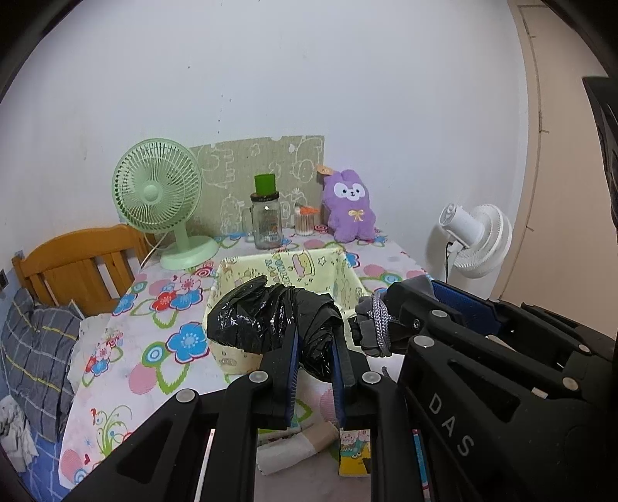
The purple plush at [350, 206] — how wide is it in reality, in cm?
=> I'd say 12.5 cm.
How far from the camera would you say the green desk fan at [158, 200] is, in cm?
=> 40.2 cm, roughly.
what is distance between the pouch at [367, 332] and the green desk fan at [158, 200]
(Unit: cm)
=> Approximately 47.1 cm.
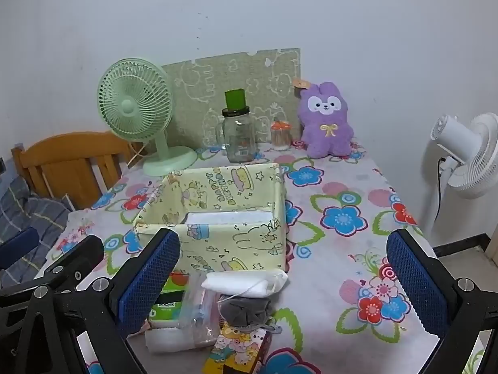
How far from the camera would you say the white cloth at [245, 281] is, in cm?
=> 22.7 cm, roughly.
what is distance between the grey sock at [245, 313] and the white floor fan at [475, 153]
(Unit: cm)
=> Approximately 74.2 cm.
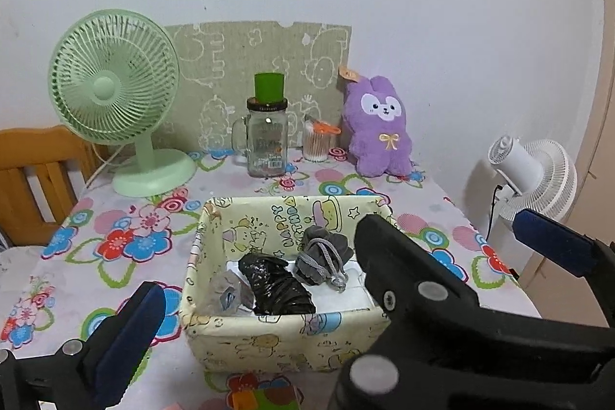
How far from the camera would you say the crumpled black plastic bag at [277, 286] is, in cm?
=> 28.8 cm, roughly.
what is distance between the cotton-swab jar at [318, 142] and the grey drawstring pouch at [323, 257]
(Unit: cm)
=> Approximately 34.7 cm.
